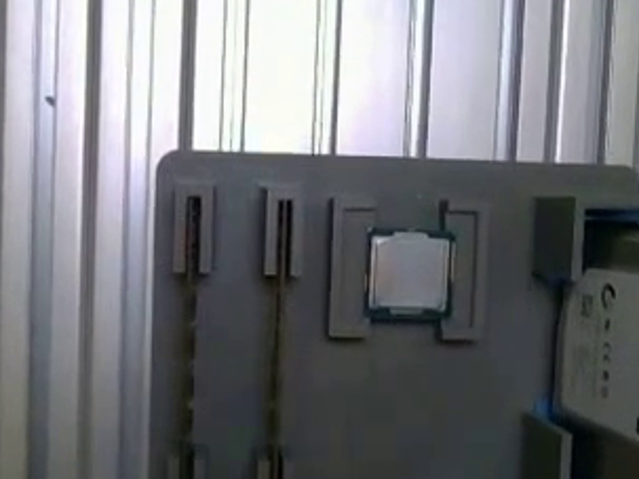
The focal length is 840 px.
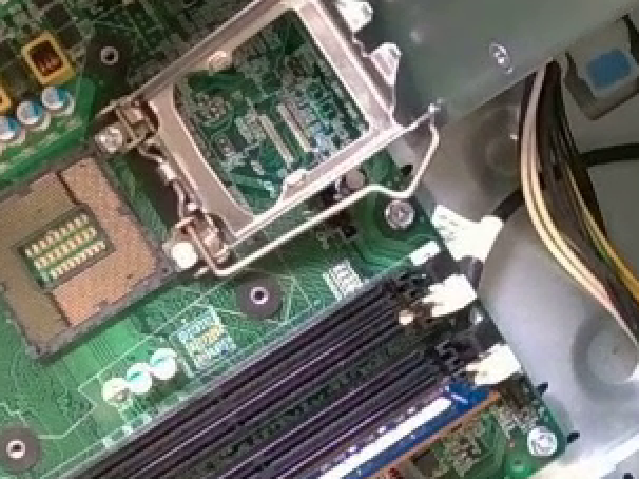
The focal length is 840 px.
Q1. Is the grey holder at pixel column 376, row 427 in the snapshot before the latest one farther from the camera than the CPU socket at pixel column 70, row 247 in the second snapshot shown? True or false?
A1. True.

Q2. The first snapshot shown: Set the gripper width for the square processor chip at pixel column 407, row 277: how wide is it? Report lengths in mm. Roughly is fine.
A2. 32 mm.

